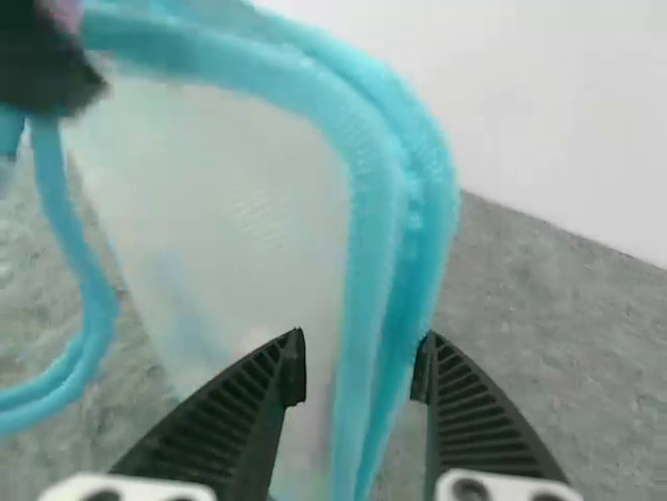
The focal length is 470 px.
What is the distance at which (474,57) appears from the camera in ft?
1.26

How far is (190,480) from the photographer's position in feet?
0.26

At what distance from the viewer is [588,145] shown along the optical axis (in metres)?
0.38

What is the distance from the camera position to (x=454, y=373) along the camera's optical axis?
0.353 ft

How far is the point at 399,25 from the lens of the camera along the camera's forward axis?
1.288 ft

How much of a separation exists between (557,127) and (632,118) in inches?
2.07

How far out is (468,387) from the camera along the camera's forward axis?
10.2 cm

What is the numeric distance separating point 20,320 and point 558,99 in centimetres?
40.3

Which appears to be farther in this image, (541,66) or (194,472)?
(541,66)

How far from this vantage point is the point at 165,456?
0.08m

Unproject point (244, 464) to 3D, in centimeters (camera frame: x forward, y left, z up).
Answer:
(8.4, 1.5, -3.9)

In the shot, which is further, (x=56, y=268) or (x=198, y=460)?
(x=56, y=268)

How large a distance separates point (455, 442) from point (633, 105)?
1.170 ft

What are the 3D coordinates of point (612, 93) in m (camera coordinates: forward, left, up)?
(0.351, -0.209, 0.112)

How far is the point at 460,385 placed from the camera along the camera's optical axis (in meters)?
0.10

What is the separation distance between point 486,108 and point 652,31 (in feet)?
0.41

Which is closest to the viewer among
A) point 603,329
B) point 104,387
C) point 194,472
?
point 194,472
